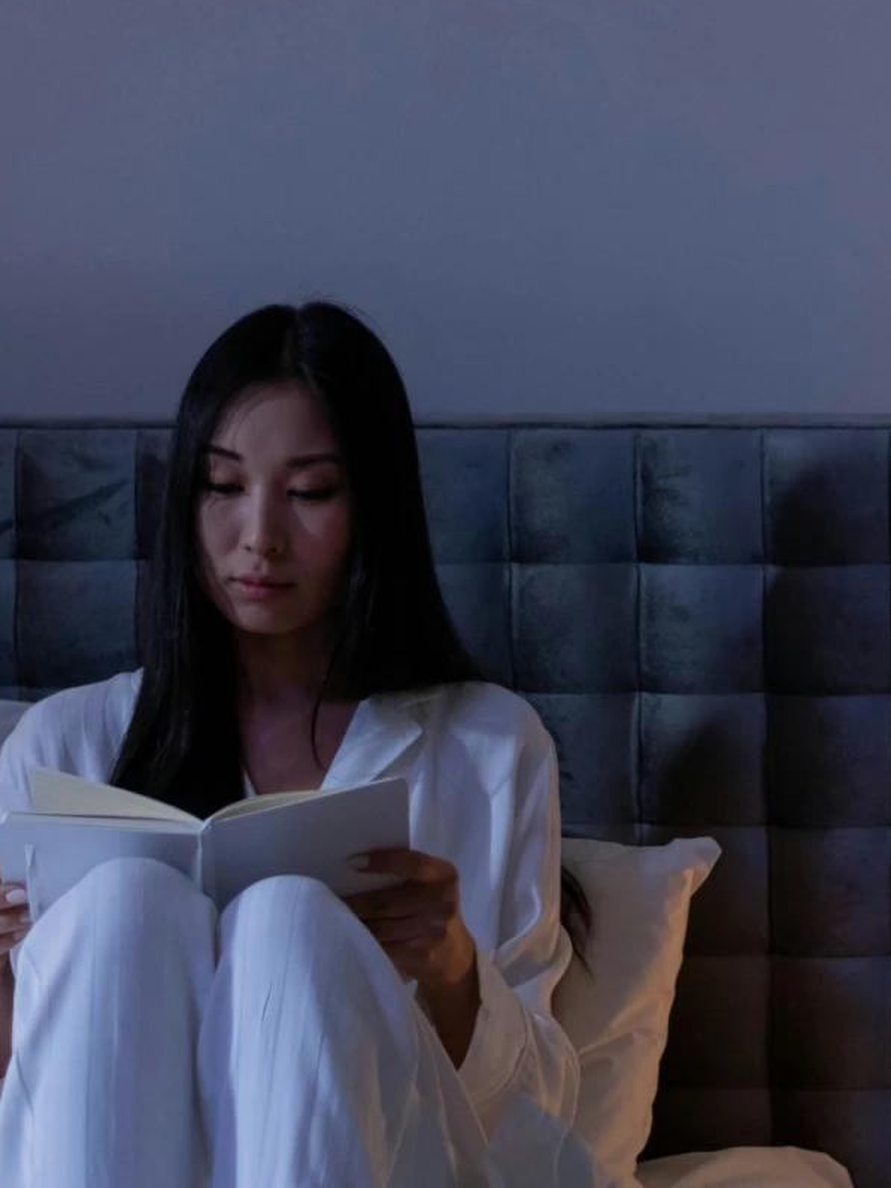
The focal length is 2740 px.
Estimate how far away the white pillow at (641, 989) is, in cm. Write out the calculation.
Opposite edges: (643, 846), (619, 1180)
True size ≈ 29.0 cm
Size in the image = √((643 − 619)² + (1180 − 846)²) = 335 px
Depth = focal length × true size / size in the image = 2740 × 29.0 / 335 = 237.2 cm
